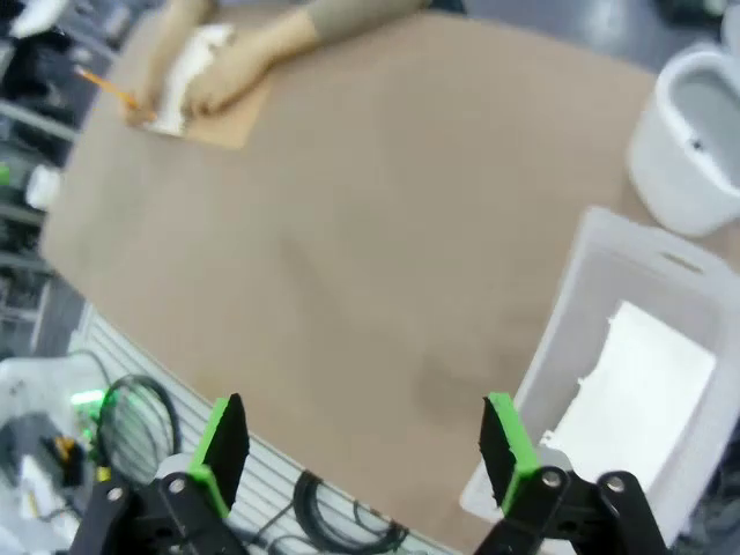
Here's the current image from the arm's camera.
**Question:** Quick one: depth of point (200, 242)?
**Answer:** Approx. 54.9 cm

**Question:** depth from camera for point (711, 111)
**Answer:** Approx. 25.7 cm

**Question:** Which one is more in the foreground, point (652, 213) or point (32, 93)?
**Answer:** Point (652, 213)

